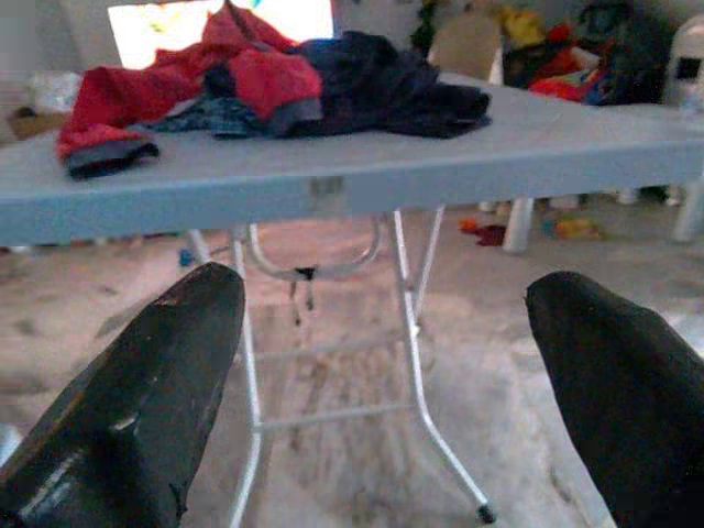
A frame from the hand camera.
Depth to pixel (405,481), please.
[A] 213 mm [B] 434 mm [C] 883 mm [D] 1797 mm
C
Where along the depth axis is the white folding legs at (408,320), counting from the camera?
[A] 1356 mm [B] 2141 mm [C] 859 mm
C
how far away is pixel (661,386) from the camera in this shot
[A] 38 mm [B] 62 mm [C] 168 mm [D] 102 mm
B
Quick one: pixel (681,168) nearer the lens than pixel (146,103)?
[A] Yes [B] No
A
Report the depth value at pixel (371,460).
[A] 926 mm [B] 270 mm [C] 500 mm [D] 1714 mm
A
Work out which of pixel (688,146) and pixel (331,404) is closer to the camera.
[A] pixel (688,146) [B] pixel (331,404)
A
